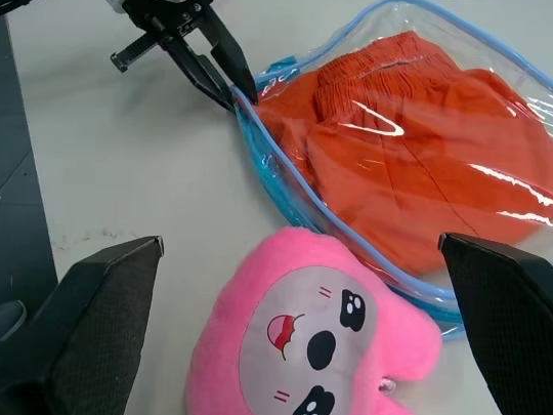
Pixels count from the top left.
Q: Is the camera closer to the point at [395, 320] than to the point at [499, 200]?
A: Yes
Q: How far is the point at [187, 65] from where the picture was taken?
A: 29.6 cm
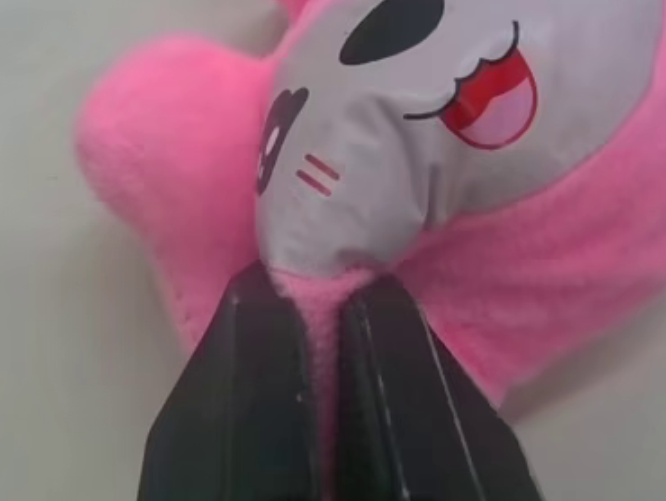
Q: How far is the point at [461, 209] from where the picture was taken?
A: 8.8 cm
